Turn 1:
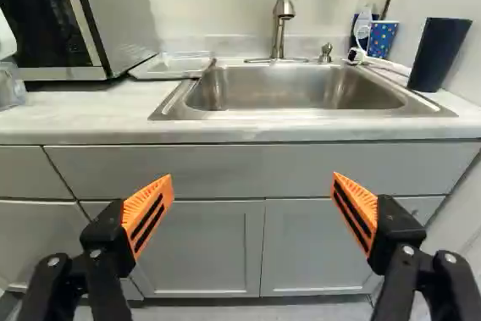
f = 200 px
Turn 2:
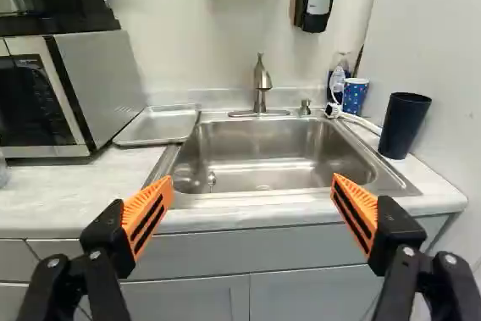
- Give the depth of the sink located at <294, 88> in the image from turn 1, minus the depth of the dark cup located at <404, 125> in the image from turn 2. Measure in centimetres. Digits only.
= 29.4
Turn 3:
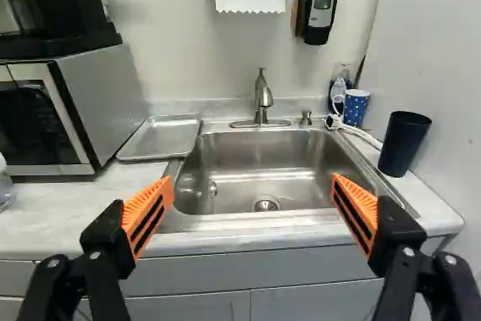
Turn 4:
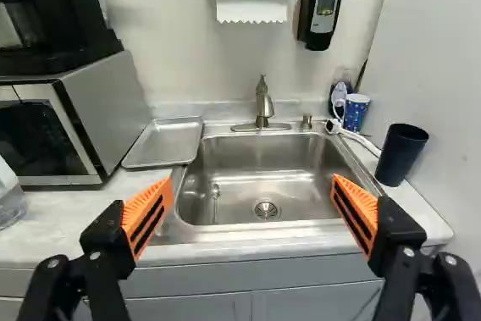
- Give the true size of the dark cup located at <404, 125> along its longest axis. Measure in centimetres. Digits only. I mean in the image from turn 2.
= 18.4
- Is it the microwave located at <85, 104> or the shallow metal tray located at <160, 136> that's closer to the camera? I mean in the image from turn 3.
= microwave
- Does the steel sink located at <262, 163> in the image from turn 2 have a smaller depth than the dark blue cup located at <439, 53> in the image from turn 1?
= Nope.
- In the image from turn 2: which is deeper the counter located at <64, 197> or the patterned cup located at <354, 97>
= patterned cup
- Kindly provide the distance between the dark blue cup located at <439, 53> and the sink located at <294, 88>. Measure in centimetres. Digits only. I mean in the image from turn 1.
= 43.5
